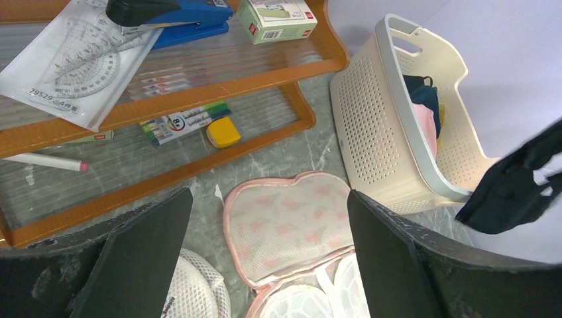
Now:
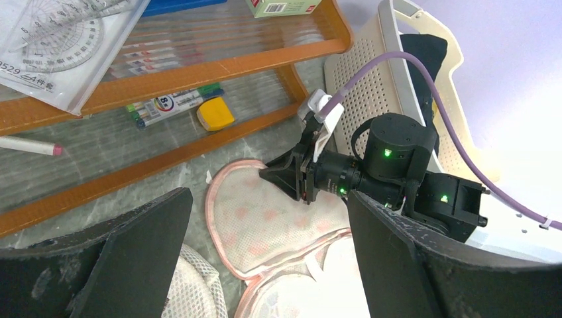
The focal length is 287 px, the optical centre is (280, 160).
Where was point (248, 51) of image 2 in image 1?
[247, 73]
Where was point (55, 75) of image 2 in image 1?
[79, 100]
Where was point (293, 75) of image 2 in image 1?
[297, 95]
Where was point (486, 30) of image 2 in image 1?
[490, 42]
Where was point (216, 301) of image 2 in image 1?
[219, 303]
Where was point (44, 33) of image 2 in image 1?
[72, 67]
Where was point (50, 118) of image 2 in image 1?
[74, 134]
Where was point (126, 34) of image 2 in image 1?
[138, 64]
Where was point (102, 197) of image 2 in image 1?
[120, 207]
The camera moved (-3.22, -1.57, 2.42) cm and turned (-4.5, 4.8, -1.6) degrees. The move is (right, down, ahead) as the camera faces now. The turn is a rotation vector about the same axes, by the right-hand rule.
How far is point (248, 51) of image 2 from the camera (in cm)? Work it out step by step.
Same point in image 1: (247, 73)
Lens distortion: small
Corrected for the turn = (247, 73) rotated by (4.5, -4.8, 1.6) degrees = (224, 45)
Parallax in x = 224 - 248 = -24 px
Pixels from centre = 224 - 280 = -56 px
Depth = (focal length * move right - pixels from centre * move ahead) / parallax = (287 * (-3.22) - (-56) * 2.42) / (-24) = (-924.14 - (-135.52)) / (-24) = -788.62 / (-24) = 32.9 cm
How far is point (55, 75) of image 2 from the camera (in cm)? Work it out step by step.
Same point in image 1: (79, 100)
Lens distortion: small
Corrected for the turn = (79, 100) rotated by (4.5, -4.8, 1.6) degrees = (38, 65)
Parallax in x = 38 - 55 = -17 px
Pixels from centre = 38 - 280 = -242 px
Depth = (focal length * move right - pixels from centre * move ahead) / parallax = (287 * (-3.22) - (-242) * 2.42) / (-17) = (-924.14 - (-585.64)) / (-17) = -338.5 / (-17) = 19.9 cm
